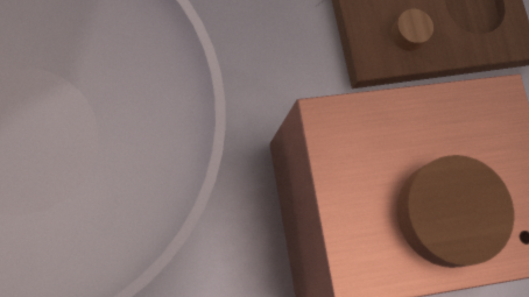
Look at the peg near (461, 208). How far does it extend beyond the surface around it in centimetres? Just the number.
1.2
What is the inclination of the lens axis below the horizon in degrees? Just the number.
74
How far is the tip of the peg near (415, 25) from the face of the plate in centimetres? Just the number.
1.0
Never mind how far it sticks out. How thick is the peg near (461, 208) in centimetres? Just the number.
3.9
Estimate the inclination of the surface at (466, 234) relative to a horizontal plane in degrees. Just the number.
0
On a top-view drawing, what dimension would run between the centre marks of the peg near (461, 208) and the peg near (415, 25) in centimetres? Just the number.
10.0
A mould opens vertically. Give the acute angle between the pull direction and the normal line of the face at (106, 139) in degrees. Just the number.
28
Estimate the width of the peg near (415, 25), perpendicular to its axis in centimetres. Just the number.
1.8
